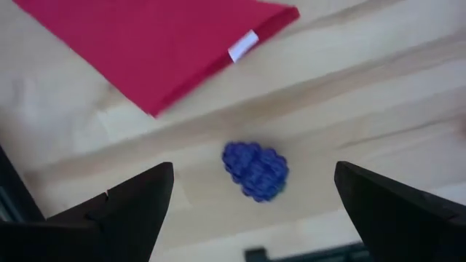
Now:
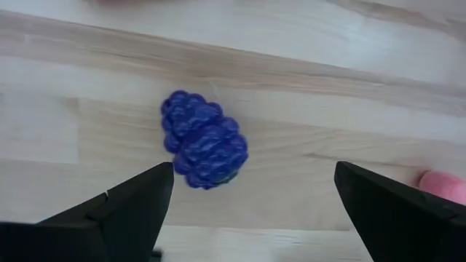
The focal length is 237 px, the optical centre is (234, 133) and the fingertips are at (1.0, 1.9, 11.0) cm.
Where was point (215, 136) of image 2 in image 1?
[259, 167]
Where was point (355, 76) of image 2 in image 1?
[357, 70]
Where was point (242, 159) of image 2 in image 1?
[285, 173]
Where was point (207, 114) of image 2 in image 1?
[250, 154]
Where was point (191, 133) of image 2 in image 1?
[244, 170]
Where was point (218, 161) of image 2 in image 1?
[268, 181]
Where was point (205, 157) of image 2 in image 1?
[258, 182]
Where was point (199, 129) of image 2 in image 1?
[249, 165]
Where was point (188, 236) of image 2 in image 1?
[277, 233]
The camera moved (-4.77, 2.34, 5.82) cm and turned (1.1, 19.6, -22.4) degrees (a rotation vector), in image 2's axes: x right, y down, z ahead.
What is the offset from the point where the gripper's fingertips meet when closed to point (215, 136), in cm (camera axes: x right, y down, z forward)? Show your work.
Same point in image 1: (259, 167)
Lens distortion: small
With the camera's turn undone = (259, 167) rotated by (-1.1, -19.6, 22.4) degrees = (162, 164)
Shift in x = 162 − 215 = -53 px
Pixels from centre = 162 − 234 = -72 px
Depth = (focal length × move right − pixels from centre × move ahead) ÷ shift = (237 × (-4.77) − (-72) × 5.82) ÷ (-53) = (-1130.49 − (-419.04)) ÷ (-53) = -711.45 ÷ (-53) = 13.4 cm
Right of the camera = (x − centre x) × depth ÷ focal length = (215 − 234) × 13.4 ÷ 237 = -1.1 cm
Down from the camera = (y − centre y) × depth ÷ focal length = (136 − 133) × 13.4 ÷ 237 = 0.2 cm
Offset = (right, down, depth) − fingertips = (-1.1, 0.2, 13.4) − (1.0, 1.9, 11.0) = (-2.1, -1.7, 2.4) cm
Between the fingers? no
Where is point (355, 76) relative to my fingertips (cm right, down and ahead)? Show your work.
Same point in image 1: (357, 70)
Lens distortion: small
With the camera's turn undone = (357, 70) rotated by (-1.1, -19.6, 22.4) degrees = (280, 113)
Shift in x = 280 − 355 = -75 px
Pixels from centre = 280 − 234 = 46 px
Depth = (focal length × move right − pixels from centre × move ahead) ÷ shift = (237 × (-4.77) − 46 × 5.82) ÷ (-75) = (-1130.49 − 267.72) ÷ (-75) = -1398.21 ÷ (-75) = 18.6 cm
Right of the camera = (x − centre x) × depth ÷ focal length = (355 − 234) × 18.6 ÷ 237 = 9.5 cm
Down from the camera = (y − centre y) × depth ÷ focal length = (76 − 133) × 18.6 ÷ 237 = -4.5 cm
Offset = (right, down, depth) − fingertips = (9.5, -4.5, 18.6) − (1.0, 1.9, 11.0) = (8.5, -6.4, 7.6) cm
Between the fingers? no
